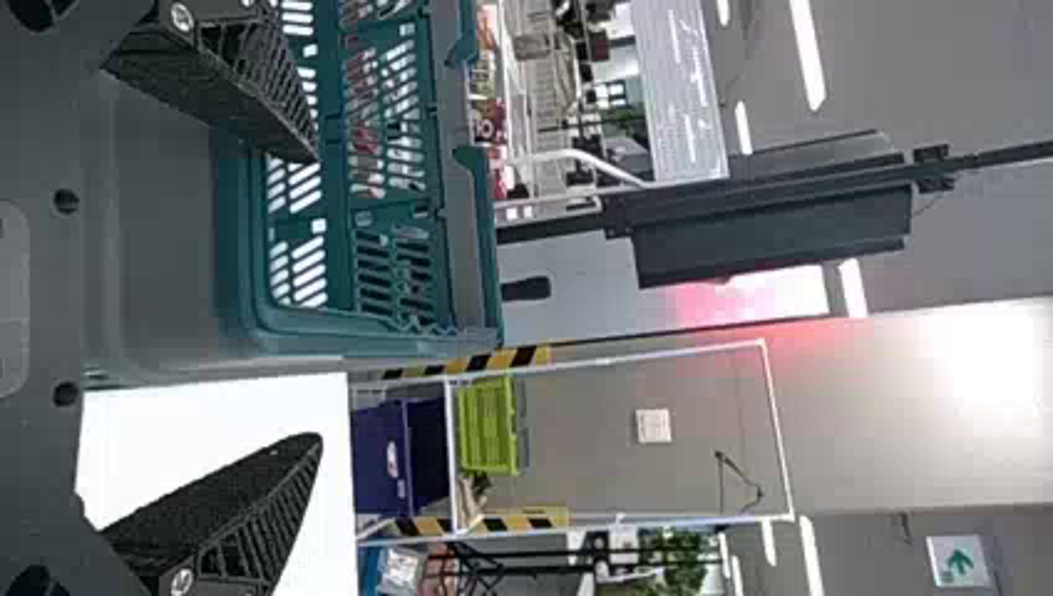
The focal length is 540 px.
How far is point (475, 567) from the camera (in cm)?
280.3
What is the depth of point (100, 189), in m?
0.173
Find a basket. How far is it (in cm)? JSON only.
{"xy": [492, 403], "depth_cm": 192.0}
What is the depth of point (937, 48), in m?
2.577
